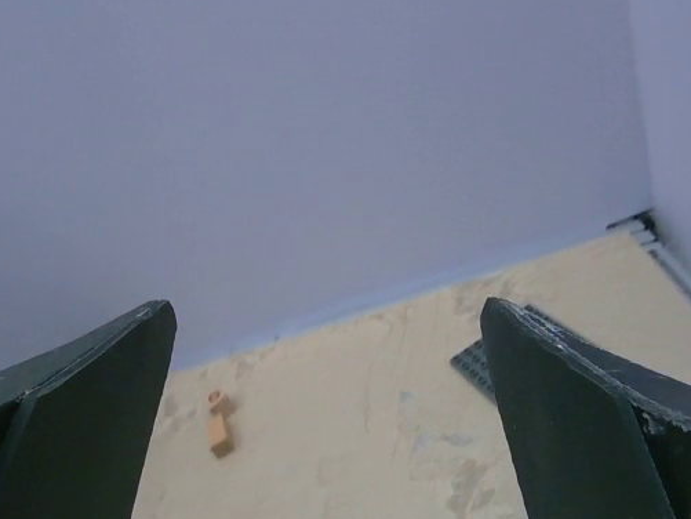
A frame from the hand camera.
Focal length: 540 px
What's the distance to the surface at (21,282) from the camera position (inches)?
33.0 inches
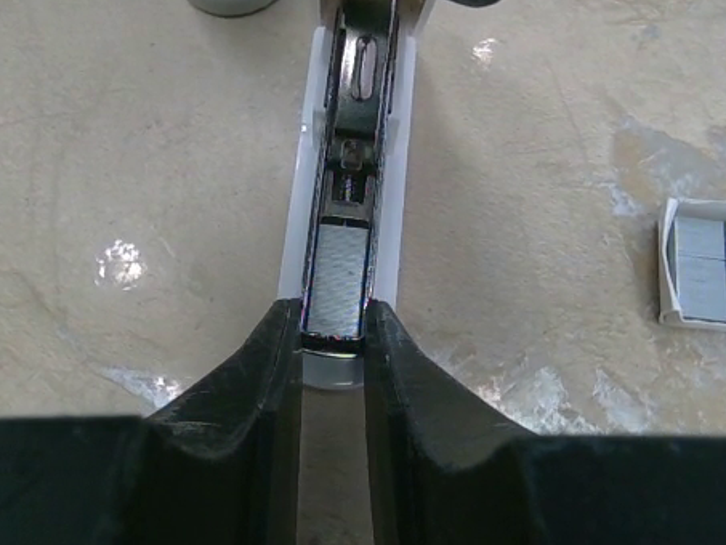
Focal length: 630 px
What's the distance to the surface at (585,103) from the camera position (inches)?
7.0 inches
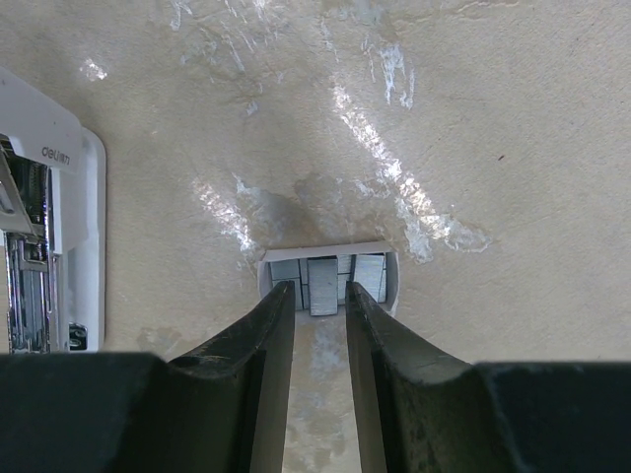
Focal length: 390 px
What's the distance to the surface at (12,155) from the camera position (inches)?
4.6 inches
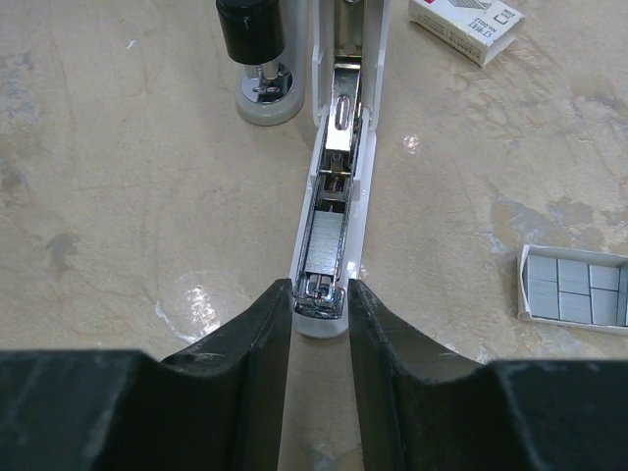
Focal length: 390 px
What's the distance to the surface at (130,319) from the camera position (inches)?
6.8 inches
